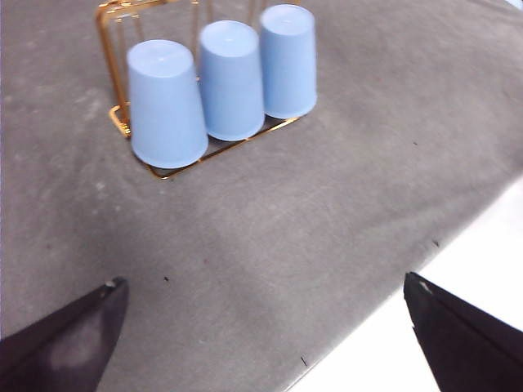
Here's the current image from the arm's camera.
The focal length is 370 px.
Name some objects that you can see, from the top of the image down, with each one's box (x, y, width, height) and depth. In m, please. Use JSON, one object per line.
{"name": "light blue cup", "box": [261, 4, 56, 114], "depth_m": 0.396}
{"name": "light blue cup", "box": [199, 20, 66, 120], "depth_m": 0.380}
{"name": "light blue cup", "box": [127, 40, 81, 128], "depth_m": 0.365}

